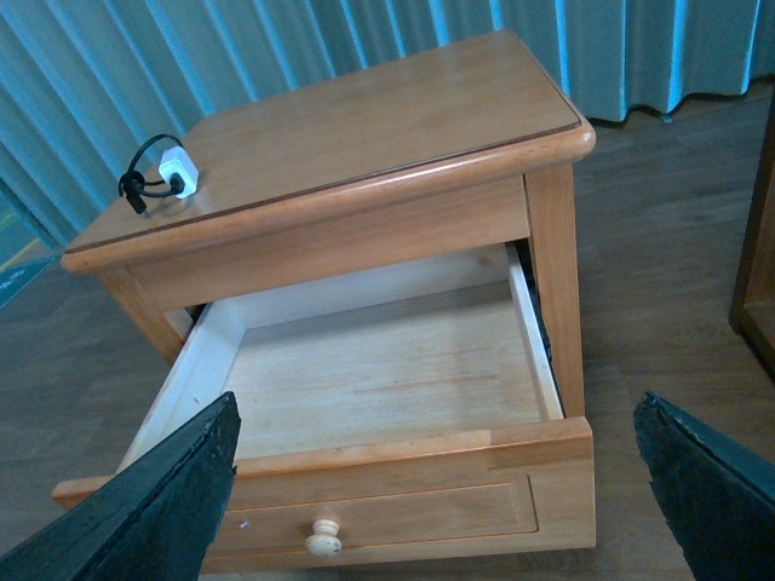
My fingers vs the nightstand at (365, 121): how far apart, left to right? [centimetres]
left by 3.4
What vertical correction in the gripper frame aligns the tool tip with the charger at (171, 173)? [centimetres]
down by 5.6
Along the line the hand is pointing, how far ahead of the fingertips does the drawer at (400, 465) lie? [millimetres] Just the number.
123
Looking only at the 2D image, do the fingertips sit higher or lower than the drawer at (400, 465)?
Higher
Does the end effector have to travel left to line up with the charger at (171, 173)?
Yes
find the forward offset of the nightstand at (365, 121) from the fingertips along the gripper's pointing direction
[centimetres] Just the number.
44.1
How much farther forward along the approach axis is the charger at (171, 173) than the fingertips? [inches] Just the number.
14.7
